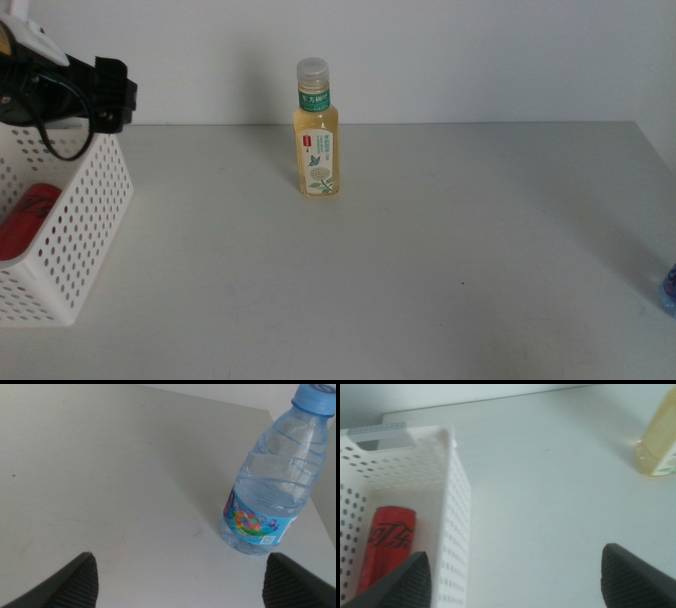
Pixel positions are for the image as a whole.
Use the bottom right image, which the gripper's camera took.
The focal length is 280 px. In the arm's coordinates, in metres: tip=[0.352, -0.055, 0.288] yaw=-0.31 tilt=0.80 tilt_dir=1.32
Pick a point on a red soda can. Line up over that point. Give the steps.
Red soda can: pixel (385, 546)
Spot straight below the gripper: (531, 606)
Error right in the picture ≈ -0.175 m
Error up in the picture ≈ 0.072 m
Picture right, in the arm's axes = (cos(yaw), sin(yaw)) = (cos(-0.31), sin(-0.31)) = (0.952, -0.305)
Picture up, in the arm's axes = (-sin(yaw), cos(yaw)) = (0.305, 0.952)
Move = error right * picture right + error up * picture up = -0.175 * (0.952, -0.305) + 0.072 * (0.305, 0.952) = (-0.145, 0.122) m
New position = tip + move = (0.352, -0.055) + (-0.145, 0.122) = (0.207, 0.067) m
Length of the move = sqrt((-0.145)^2 + 0.122^2) = 0.189 m
Lined up before moving (within 0.02 m)? 0.189 >= 0.02, so no
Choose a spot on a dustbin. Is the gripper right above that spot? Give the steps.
Dustbin: pixel (454, 508)
Spot straight below the gripper: (531, 606)
Error right in the picture ≈ -0.079 m
Error up in the picture ≈ 0.098 m
Picture right, in the arm's axes = (cos(yaw), sin(yaw)) = (cos(-0.31), sin(-0.31)) = (0.952, -0.305)
Picture up, in the arm's axes = (-sin(yaw), cos(yaw)) = (0.305, 0.952)
Move = error right * picture right + error up * picture up = -0.079 * (0.952, -0.305) + 0.098 * (0.305, 0.952) = (-0.045, 0.117) m
New position = tip + move = (0.352, -0.055) + (-0.045, 0.117) = (0.307, 0.062) m
Length of the move = sqrt((-0.045)^2 + 0.117^2) = 0.125 m
Lined up (within 0.02 m)? 0.125 >= 0.02, so no
